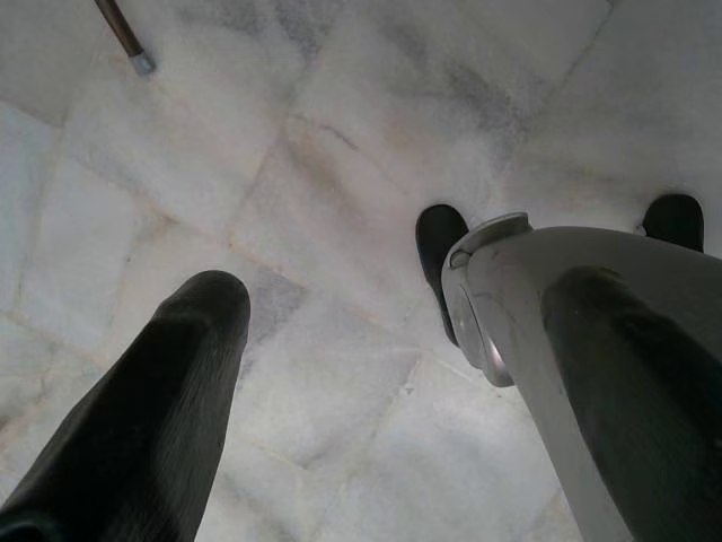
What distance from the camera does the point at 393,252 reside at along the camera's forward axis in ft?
1.942

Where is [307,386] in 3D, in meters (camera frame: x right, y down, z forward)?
(-0.079, 0.159, 0.628)

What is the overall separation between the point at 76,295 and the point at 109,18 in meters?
0.363

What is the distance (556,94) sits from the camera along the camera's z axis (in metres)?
0.551

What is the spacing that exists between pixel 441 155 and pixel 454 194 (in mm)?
52

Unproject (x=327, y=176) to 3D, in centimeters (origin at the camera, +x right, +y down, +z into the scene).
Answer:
(-4.7, -12.0, 58.5)

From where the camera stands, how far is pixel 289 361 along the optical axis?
0.626 m

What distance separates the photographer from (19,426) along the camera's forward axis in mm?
674

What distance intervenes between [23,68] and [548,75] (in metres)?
0.673

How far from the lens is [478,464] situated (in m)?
0.624

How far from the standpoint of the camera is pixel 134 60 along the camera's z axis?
55.7 cm

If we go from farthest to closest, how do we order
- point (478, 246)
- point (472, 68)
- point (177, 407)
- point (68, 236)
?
point (68, 236) → point (472, 68) → point (478, 246) → point (177, 407)

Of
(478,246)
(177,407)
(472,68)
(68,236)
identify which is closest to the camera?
(177,407)

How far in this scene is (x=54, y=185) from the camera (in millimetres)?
615

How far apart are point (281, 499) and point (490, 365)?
0.480 meters

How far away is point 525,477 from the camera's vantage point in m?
0.621

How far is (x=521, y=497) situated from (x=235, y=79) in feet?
2.215

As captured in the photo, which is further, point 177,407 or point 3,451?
point 3,451

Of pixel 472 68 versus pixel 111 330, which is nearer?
pixel 472 68

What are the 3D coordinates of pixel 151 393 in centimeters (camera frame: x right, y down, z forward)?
(-2.9, 1.7, 6.2)

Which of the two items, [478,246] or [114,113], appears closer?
[478,246]

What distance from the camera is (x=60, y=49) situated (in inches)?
23.08

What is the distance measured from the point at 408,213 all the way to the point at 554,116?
0.213 meters
